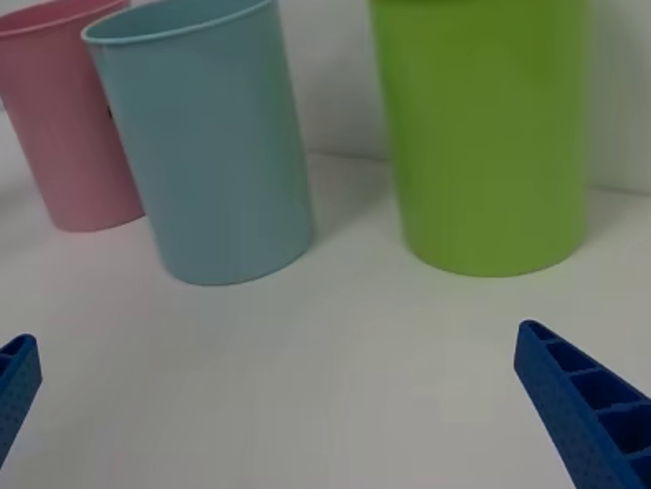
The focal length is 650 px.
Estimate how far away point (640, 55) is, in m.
0.483
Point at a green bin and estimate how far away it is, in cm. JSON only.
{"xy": [488, 111], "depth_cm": 41.6}
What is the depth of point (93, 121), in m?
0.630
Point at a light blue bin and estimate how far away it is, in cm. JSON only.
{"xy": [207, 134], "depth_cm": 48.8}
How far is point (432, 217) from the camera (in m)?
0.487
